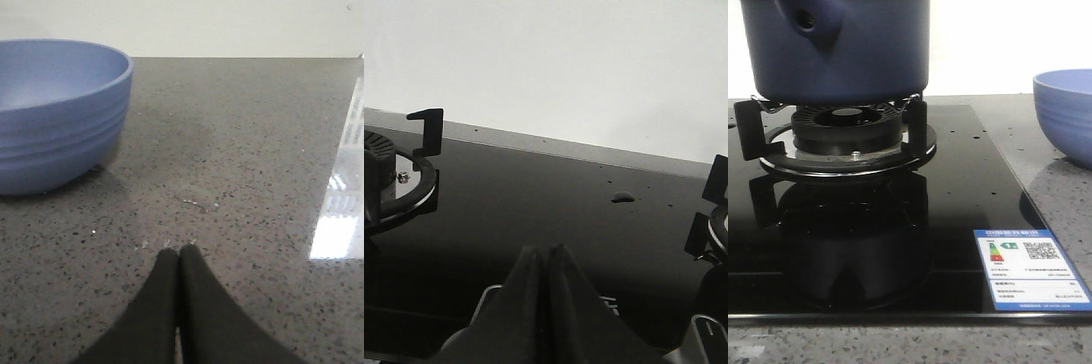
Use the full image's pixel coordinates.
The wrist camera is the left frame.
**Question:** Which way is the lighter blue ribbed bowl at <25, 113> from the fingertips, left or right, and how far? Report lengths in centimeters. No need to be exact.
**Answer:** left: 7 centimeters

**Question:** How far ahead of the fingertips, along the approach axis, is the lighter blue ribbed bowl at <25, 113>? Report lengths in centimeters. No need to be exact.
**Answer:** 8 centimeters

